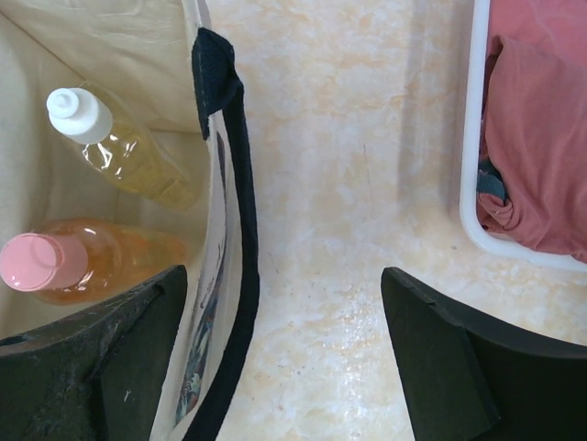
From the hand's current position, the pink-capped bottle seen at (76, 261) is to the left.
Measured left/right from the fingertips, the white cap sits 0.123 m left.
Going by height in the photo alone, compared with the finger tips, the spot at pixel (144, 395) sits lower.
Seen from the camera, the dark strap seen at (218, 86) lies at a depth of 0.149 m.
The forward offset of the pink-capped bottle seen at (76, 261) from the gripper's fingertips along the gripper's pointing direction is 0.031 m.
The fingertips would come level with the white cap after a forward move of 0.104 m.
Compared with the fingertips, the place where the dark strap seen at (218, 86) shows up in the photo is higher.
